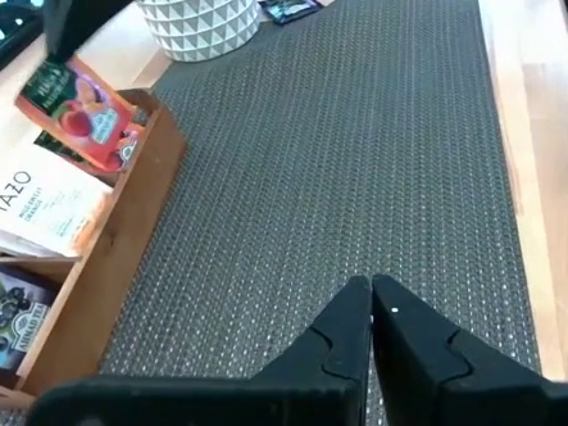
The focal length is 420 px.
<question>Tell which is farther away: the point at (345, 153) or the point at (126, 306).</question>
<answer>The point at (345, 153)</answer>
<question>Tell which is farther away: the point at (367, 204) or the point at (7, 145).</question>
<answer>The point at (7, 145)</answer>
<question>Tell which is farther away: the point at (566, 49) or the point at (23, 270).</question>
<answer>The point at (566, 49)</answer>
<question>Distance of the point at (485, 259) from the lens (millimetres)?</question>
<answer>273 mm</answer>
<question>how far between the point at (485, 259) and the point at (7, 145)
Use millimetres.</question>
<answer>519 mm</answer>
